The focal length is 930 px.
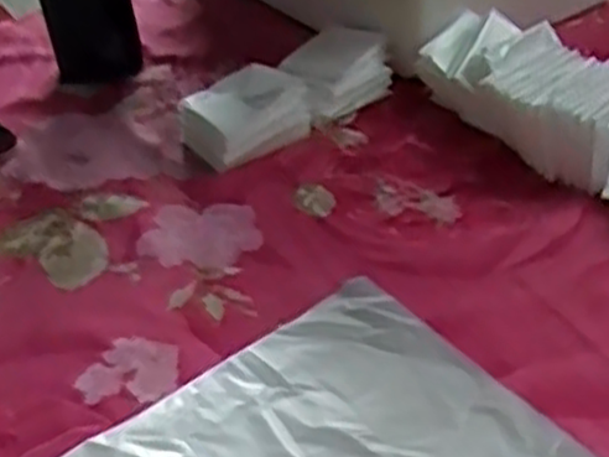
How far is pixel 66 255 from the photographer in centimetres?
64.7

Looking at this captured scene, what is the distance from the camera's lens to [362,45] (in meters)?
0.741

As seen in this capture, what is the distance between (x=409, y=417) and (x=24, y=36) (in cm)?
49.8

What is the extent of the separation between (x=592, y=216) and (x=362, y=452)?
254mm

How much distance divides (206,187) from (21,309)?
158 millimetres

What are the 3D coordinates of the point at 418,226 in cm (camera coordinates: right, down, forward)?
(8.0, -0.2, 65.1)

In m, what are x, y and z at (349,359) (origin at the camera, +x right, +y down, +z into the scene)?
(0.027, 0.078, 0.555)

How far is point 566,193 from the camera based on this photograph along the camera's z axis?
66.1 cm

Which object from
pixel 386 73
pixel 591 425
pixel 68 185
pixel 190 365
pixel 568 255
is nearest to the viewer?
pixel 591 425

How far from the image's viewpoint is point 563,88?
2.210 ft

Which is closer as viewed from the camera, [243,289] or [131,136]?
[243,289]

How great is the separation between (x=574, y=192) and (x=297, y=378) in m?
0.254

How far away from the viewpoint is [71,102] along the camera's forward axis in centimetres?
74.2

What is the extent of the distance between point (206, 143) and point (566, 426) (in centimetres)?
33.6

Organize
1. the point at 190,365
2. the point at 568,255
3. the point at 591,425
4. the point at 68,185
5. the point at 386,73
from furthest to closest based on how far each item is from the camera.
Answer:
the point at 386,73 → the point at 68,185 → the point at 568,255 → the point at 190,365 → the point at 591,425

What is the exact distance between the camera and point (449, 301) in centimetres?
59.4

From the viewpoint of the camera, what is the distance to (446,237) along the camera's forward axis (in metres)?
0.639

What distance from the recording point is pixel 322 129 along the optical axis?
2.420ft

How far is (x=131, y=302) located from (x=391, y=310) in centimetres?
17.0

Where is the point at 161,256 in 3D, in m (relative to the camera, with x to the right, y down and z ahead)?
(-0.097, 0.019, 0.638)

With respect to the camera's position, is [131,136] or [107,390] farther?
[131,136]

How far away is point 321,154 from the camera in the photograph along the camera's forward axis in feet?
2.359
